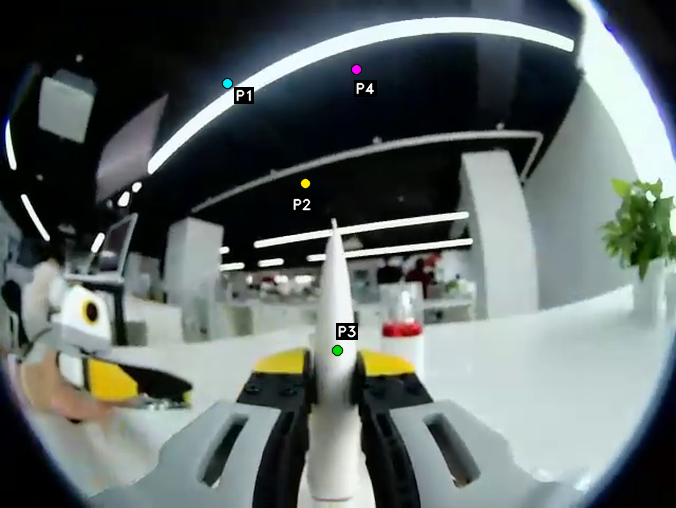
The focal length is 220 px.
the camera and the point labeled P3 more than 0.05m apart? Yes
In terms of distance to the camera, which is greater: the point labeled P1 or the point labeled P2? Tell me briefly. I'd go with the point labeled P2.
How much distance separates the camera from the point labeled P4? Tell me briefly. The camera is 1.59m from the point labeled P4.
